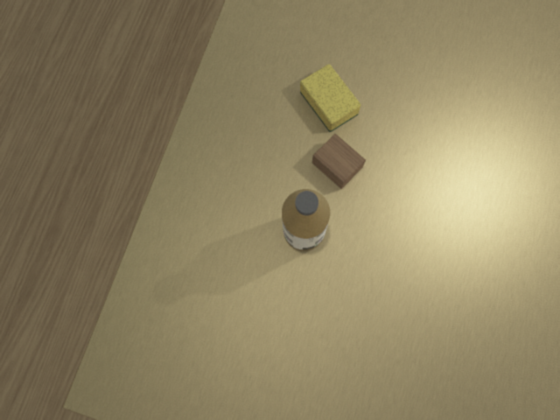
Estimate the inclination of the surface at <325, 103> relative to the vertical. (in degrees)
89°

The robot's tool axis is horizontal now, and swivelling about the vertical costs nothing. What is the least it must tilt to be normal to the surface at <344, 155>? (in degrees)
90°

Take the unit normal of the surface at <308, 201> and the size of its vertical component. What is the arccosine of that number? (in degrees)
0°

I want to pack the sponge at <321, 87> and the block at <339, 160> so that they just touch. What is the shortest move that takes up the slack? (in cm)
1.8 centimeters

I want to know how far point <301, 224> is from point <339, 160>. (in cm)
18.0 centimeters

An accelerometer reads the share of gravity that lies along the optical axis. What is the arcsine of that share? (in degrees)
75°

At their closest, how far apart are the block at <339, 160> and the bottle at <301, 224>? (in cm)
6.1 centimeters

